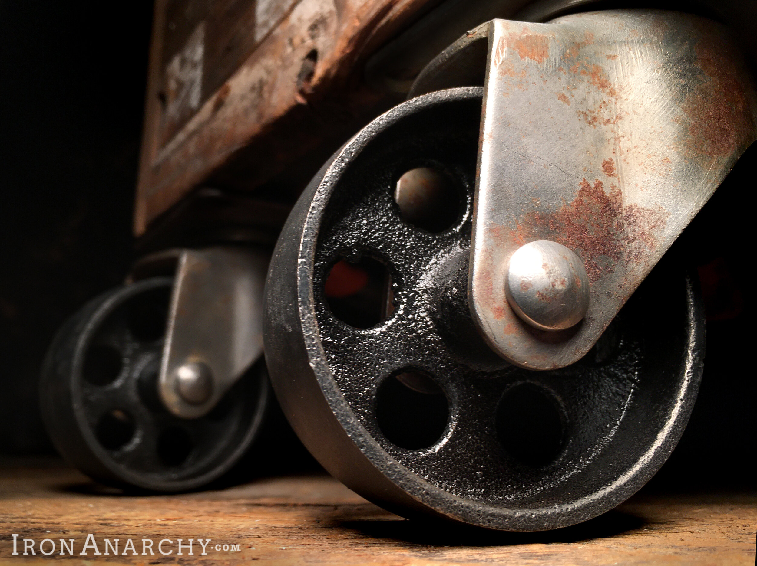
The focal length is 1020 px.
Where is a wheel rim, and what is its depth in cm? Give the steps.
Location: (444, 346)
Endpoints: (293, 216), (632, 491)
Span in pixels = √((632 - 293)² + (491 - 216)²) = 437 px
Real span ≈ 10.3 cm
Distance from the camera = focal length × real span / span in pixels = 1020 × 10.3 / 437 = 24.0 cm
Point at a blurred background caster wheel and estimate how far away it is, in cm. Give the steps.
Location: (132, 404)
Endpoints: (59, 331), (225, 472)
Span in pixels = √((225 - 59)² + (472 - 331)²) = 218 px
Real span ≈ 8.1 cm
Distance from the camera = focal length × real span / span in pixels = 1020 × 8.1 / 218 = 37.9 cm
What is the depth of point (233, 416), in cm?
38.8
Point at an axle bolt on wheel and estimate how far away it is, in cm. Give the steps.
Location: (547, 285)
Endpoints: (524, 245), (570, 326)
Span in pixels = √((570 - 524)² + (326 - 245)²) = 93 px
Real span ≈ 2.0 cm
Distance from the camera = focal length × real span / span in pixels = 1020 × 2.0 / 93 = 21.9 cm
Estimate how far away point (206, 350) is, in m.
0.371
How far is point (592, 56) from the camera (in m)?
0.233
